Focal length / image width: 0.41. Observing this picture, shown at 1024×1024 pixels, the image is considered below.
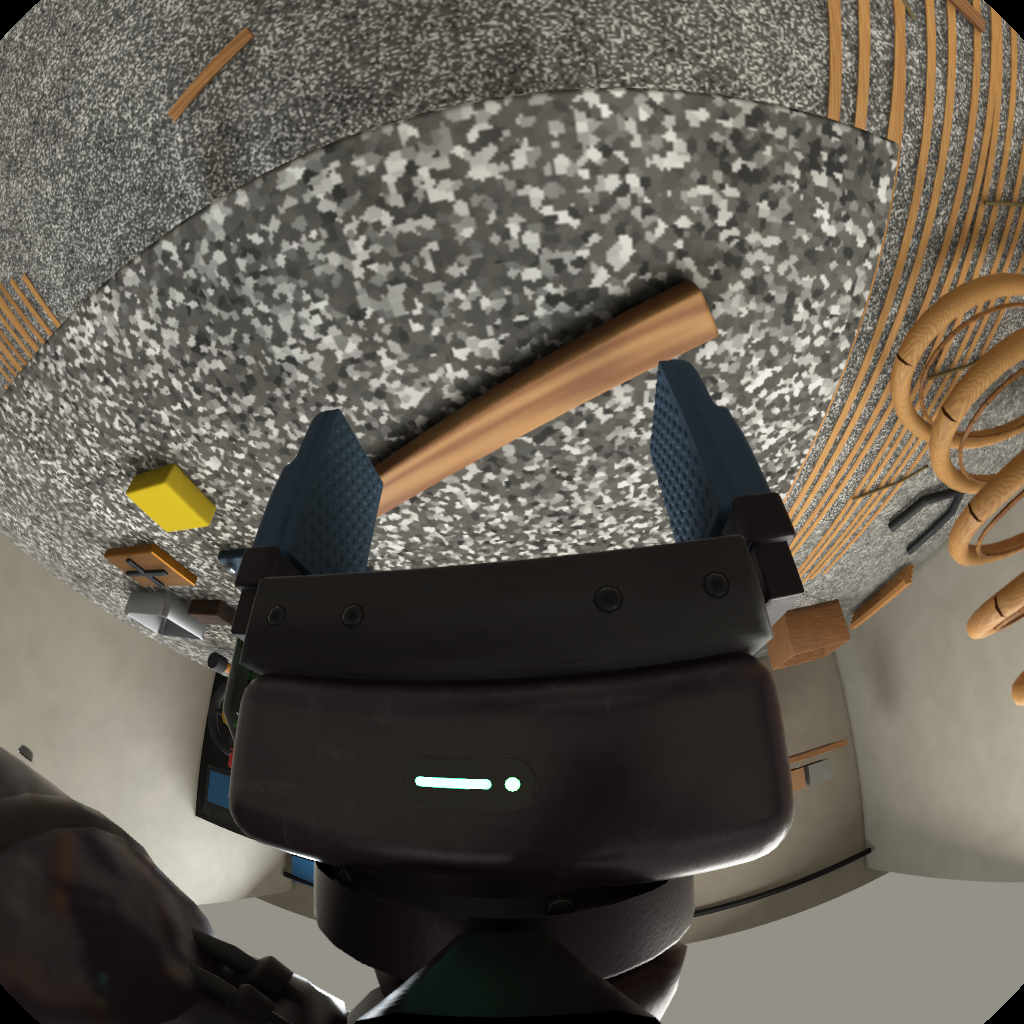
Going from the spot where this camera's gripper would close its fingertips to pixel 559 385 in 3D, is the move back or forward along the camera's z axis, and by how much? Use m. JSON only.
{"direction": "forward", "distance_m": 0.021}

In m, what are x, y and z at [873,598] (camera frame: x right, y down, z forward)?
(3.040, 0.727, 2.556)

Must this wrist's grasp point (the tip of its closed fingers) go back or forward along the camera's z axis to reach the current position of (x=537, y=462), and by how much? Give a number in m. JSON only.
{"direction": "forward", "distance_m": 0.071}

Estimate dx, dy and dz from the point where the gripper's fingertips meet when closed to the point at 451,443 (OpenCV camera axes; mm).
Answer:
(-22, -2, 45)

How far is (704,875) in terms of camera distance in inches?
100.38

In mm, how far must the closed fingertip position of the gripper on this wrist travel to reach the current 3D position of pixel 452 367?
44

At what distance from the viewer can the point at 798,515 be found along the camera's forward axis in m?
1.602

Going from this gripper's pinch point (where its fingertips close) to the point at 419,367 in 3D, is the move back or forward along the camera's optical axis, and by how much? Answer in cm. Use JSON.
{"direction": "forward", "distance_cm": 2.6}

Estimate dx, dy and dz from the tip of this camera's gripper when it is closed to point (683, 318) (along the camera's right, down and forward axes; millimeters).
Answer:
(61, -39, -4)

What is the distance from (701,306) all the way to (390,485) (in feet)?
0.504

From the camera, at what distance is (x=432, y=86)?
1.585 feet

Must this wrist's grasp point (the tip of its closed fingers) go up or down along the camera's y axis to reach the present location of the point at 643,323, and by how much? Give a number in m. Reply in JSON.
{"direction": "up", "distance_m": 0.037}

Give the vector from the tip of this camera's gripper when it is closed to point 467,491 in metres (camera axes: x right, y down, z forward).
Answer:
(-0.020, 0.016, 0.088)

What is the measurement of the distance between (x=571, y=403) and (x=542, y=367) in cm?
1.9

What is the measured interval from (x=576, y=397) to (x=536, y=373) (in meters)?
0.018

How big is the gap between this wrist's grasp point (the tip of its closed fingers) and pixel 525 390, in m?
0.031

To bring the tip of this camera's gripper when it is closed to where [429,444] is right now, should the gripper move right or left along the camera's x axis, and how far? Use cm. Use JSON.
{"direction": "left", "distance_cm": 3.2}

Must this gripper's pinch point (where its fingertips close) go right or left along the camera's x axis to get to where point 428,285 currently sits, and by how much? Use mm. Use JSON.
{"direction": "left", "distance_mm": 25}

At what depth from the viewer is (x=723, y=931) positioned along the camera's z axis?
2118mm

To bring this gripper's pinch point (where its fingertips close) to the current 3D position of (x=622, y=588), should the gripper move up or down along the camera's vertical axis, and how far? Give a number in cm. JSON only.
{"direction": "down", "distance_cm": 3.9}
